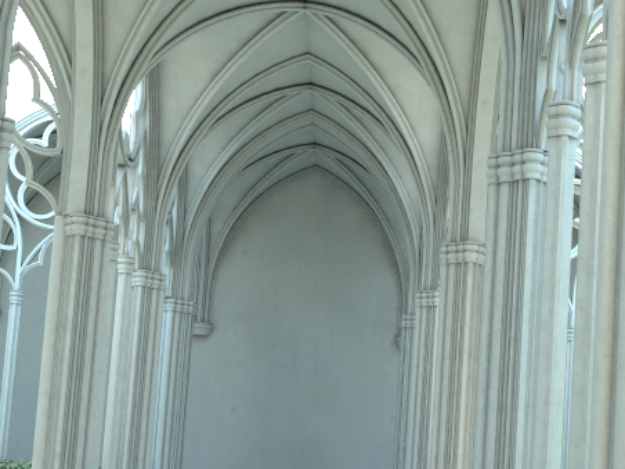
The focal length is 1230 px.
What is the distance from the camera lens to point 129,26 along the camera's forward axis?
14.8m

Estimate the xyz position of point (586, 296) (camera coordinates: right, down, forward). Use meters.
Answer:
(1.62, 0.36, 7.11)

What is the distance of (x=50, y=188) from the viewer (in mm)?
28002

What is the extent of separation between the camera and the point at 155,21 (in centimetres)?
1515

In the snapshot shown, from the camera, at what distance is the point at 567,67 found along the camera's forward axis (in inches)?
343

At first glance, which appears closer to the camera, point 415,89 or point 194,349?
point 415,89

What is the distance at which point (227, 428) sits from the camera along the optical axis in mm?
27025

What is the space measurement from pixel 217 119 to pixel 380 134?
10.8 ft

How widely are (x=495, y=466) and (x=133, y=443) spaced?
10113 mm

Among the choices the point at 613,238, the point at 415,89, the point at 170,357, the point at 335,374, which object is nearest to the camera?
the point at 613,238

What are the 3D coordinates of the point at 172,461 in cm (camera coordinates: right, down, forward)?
(-254, 411, 2233)

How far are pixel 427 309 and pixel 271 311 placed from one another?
869 cm

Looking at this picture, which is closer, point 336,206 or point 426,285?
point 426,285

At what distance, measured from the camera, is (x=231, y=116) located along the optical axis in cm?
2073

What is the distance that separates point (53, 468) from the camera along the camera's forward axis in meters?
14.2

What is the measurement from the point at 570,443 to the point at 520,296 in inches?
115

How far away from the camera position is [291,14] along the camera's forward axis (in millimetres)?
17974

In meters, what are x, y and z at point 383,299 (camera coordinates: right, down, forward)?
(1.60, 1.46, 27.45)

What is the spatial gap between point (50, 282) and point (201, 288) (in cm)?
1258

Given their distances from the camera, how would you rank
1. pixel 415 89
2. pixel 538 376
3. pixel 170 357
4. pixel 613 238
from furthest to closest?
pixel 170 357 > pixel 415 89 > pixel 538 376 > pixel 613 238

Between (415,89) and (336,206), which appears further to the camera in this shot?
(336,206)

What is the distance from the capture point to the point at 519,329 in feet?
32.1

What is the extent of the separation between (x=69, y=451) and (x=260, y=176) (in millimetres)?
13132
